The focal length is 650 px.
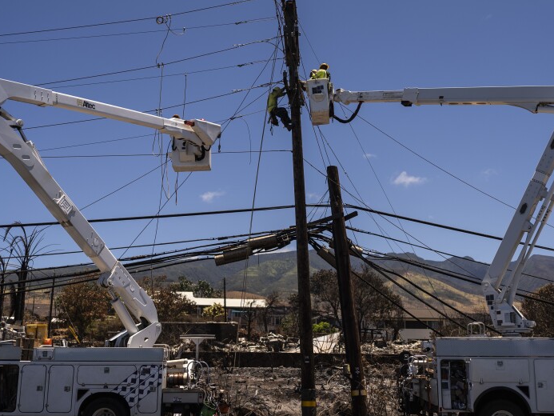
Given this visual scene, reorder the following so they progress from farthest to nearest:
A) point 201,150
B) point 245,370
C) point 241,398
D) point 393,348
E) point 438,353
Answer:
point 393,348 > point 245,370 > point 241,398 > point 201,150 > point 438,353

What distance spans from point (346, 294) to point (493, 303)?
462 cm

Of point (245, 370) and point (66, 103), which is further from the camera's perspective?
point (245, 370)

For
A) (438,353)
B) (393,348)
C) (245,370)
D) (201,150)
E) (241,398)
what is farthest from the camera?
(393,348)

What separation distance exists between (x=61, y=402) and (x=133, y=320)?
2525mm

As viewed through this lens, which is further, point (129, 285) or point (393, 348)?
point (393, 348)

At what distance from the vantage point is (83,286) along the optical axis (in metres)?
47.7

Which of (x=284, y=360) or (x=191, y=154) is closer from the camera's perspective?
(x=191, y=154)

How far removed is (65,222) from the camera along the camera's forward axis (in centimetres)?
1527

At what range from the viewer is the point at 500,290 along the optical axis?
14.8m

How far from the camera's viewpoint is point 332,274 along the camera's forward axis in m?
78.2

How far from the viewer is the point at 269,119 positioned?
1825 centimetres

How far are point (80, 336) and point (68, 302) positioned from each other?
3.11 metres

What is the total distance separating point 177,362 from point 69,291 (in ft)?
113

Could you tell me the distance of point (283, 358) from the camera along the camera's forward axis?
34272 millimetres

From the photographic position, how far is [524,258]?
49.0 ft

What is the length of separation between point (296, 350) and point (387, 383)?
13.4 metres

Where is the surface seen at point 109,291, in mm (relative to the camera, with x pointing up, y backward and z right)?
(-2014, -15698, -4044)

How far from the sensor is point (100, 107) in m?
15.6

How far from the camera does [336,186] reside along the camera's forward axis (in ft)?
62.2

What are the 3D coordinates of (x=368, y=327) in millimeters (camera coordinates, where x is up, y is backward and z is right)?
(-12076, -65238, 9213)

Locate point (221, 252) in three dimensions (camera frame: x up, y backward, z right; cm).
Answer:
(-140, -2054, -174)

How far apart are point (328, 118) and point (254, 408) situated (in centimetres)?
1148
